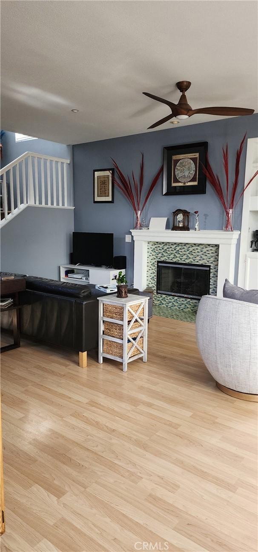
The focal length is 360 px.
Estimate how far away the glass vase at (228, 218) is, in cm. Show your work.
Edges: (229, 209), (229, 231)
Physical size ≈ 29.6 cm
Size in the image = 231 − 209 = 22 px
Distance from the camera = focal length × physical size / size in the image = 360 × 29.6 / 22 = 484.4 cm
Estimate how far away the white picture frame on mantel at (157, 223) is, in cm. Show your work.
Edges: (149, 224), (166, 224)
Physical size ≈ 25.9 cm
Size in the image = 166 − 149 = 17 px
Distance from the camera = focal length × physical size / size in the image = 360 × 25.9 / 17 = 548.5 cm
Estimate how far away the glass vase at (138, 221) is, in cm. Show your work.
Edges: (139, 210), (137, 229)
Physical size ≈ 30.6 cm
Size in the image = √((139 − 137)² + (229 − 210)²) = 19 px
Distance from the camera = focal length × physical size / size in the image = 360 × 30.6 / 19 = 579.8 cm
